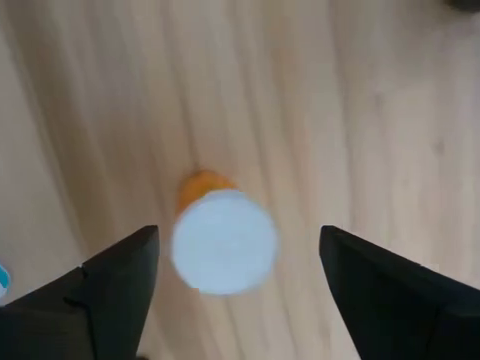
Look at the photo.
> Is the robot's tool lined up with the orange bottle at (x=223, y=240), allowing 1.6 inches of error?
Yes
